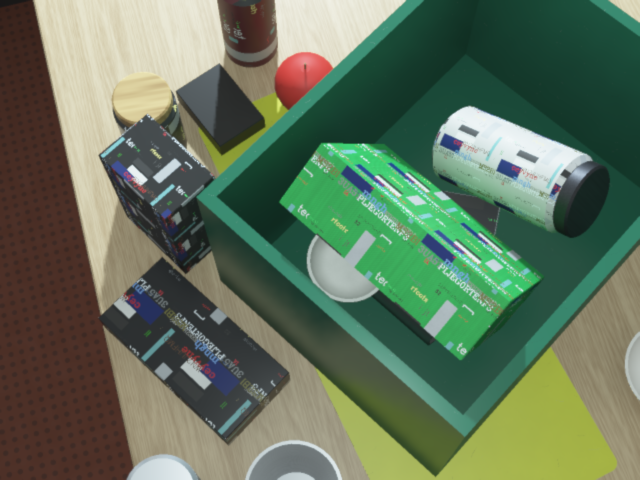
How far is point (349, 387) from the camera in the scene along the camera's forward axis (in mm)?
981

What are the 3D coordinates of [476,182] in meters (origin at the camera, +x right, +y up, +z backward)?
(0.144, 0.053, -0.931)

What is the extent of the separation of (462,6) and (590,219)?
0.27 meters

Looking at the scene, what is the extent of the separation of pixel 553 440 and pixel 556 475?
34 mm

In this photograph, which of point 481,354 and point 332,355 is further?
point 481,354

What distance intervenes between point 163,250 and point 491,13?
428mm

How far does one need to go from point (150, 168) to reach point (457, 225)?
0.961ft

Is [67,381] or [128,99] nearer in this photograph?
[128,99]

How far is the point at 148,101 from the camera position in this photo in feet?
3.34

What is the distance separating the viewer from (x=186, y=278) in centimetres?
107.2

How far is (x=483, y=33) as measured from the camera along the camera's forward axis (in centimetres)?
110.7

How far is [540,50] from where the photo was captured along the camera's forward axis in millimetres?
1051

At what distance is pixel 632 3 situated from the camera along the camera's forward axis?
119.5 centimetres

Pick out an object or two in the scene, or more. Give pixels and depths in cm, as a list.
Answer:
- jar (520, 171): 89.6 cm

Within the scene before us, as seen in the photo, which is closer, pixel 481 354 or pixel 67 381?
pixel 481 354

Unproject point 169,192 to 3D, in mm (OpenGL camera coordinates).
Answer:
(-140, 44, -940)

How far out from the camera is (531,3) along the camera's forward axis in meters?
1.00

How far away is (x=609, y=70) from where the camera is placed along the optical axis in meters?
0.99
